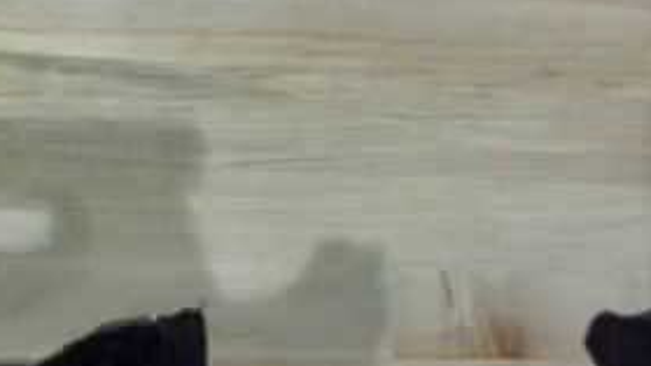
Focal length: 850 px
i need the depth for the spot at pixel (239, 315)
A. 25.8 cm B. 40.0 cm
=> B
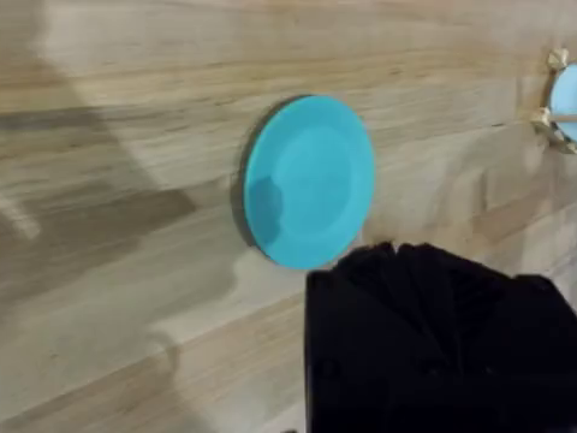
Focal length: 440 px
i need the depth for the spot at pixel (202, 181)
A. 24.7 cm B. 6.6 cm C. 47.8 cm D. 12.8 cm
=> A
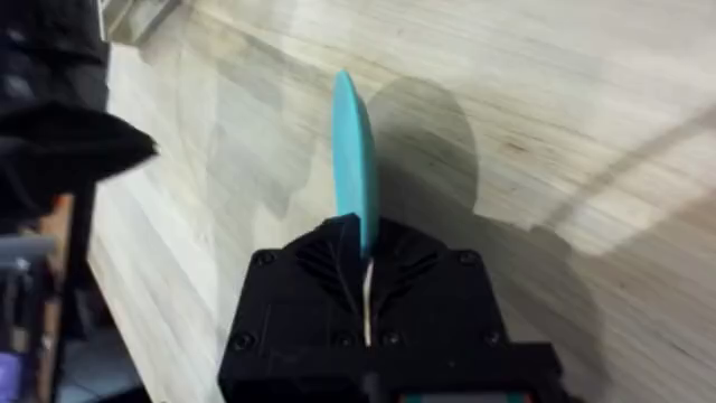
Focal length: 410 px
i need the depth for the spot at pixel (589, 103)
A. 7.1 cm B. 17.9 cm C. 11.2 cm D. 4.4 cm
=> B
